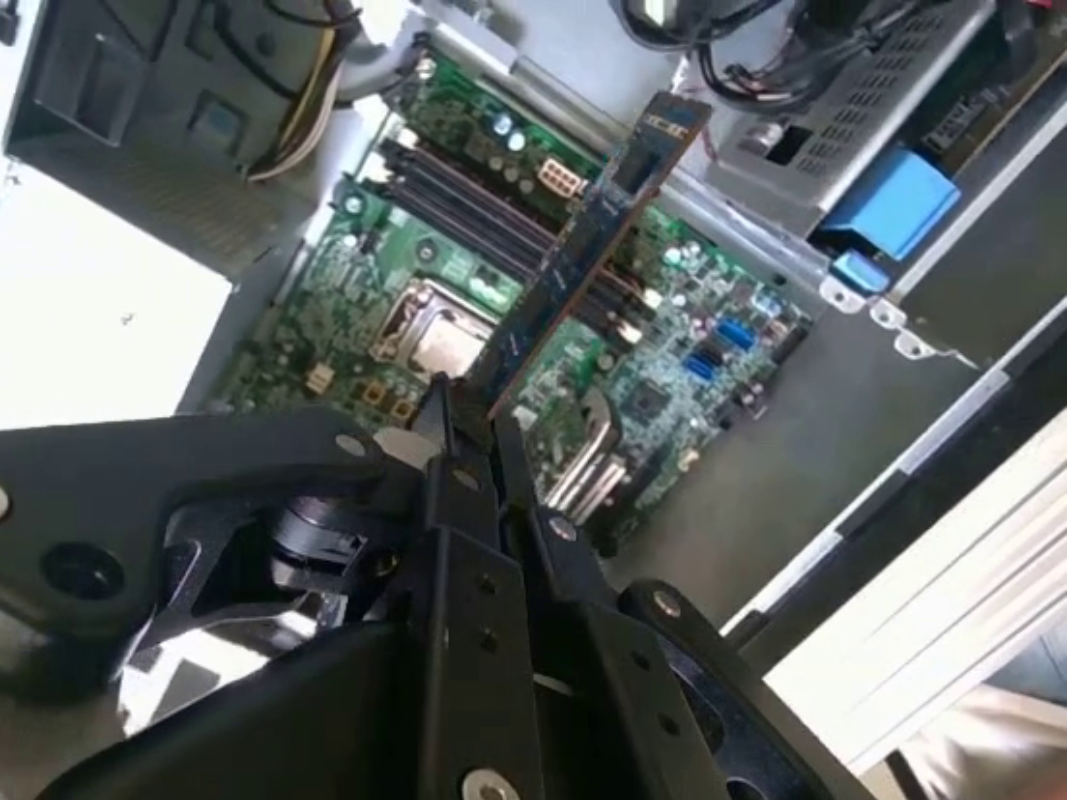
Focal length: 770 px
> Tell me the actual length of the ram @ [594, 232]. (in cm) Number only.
7
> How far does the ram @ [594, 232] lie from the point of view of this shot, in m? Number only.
0.16
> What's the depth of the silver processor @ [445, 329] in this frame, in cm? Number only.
41
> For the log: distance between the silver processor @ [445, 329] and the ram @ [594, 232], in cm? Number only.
26
